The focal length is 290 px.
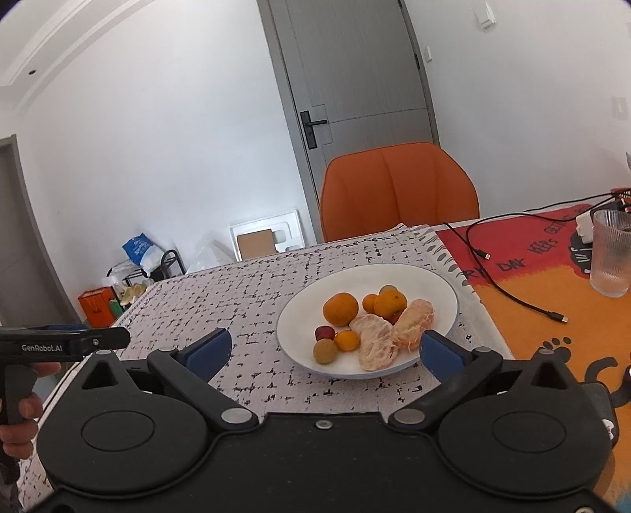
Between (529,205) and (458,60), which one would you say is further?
(458,60)

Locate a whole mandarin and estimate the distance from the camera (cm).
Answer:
(340, 309), 34.5 cm

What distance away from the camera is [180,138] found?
1.643m

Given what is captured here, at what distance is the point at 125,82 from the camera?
143.7cm

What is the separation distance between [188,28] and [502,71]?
183.7cm

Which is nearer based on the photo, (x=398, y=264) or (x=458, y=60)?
(x=398, y=264)

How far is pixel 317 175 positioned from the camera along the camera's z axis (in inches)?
68.43

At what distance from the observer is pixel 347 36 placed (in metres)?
1.378

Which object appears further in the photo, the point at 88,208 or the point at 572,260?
the point at 88,208

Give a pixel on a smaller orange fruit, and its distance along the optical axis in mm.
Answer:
(370, 302), 356 mm

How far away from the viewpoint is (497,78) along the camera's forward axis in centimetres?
79.3

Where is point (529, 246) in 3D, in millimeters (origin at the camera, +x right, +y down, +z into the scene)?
(361, -25, 429)

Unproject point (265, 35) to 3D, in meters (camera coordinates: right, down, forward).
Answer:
(-0.358, -1.363, 1.378)

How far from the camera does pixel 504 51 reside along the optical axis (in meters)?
0.669

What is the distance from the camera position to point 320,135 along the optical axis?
164.2 cm

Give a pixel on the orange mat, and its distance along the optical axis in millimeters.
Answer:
[560, 284], 316 millimeters

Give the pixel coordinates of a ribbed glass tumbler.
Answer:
(611, 253)

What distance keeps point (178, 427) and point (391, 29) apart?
198.6 cm

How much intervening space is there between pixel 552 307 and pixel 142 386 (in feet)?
1.328

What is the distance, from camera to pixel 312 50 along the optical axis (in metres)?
1.421

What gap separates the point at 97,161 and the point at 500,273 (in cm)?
248.6

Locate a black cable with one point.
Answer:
(509, 294)
